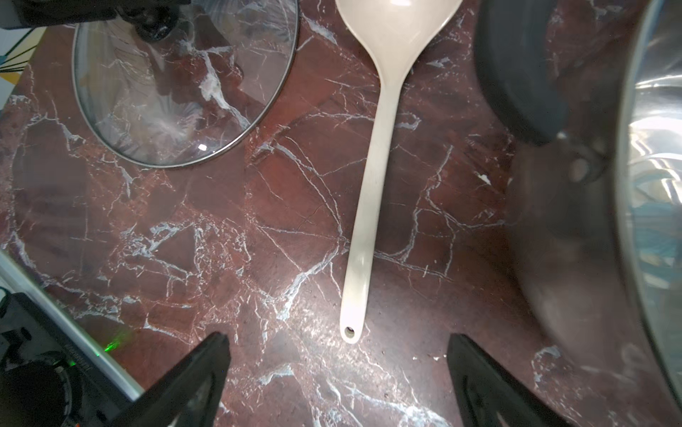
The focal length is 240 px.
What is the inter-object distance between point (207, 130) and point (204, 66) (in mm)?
60

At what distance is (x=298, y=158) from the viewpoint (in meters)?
0.208

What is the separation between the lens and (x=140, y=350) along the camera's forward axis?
0.217 m

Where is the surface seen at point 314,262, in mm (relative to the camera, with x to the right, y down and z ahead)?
(-17, 41, 198)

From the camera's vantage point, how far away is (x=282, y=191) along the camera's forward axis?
0.681 feet

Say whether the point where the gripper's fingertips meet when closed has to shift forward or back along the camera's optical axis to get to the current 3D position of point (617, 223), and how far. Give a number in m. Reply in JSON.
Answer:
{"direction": "back", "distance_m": 0.030}

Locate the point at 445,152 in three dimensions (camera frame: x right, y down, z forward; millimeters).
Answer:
(87, -42, 188)

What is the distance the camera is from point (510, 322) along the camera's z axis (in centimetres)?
17.1

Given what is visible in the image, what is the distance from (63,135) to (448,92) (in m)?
0.382

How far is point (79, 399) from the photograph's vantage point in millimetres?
209

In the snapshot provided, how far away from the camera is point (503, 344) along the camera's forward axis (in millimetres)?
171

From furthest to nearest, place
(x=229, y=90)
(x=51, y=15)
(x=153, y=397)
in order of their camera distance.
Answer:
(x=229, y=90) → (x=51, y=15) → (x=153, y=397)

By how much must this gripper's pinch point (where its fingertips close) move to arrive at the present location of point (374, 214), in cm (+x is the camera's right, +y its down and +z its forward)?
(2.8, -4.8, 8.0)

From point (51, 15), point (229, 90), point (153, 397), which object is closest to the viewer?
point (153, 397)

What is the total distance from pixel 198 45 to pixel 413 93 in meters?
0.209

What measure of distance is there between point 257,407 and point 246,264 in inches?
4.27

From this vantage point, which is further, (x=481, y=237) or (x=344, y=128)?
(x=344, y=128)

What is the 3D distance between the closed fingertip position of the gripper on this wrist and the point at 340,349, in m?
0.108

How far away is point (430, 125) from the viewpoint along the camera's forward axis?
0.192 meters

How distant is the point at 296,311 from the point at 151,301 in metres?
0.138

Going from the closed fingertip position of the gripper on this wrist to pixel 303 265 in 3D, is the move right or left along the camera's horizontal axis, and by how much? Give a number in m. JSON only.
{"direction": "left", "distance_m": 0.027}

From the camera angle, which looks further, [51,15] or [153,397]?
[51,15]

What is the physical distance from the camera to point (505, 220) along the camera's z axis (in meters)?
0.176

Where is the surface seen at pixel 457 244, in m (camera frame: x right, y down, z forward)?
(0.093, 0.025, 0.181)

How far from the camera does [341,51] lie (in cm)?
20.9

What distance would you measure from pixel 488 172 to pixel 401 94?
0.089 meters

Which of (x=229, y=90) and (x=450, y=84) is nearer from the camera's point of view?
(x=450, y=84)
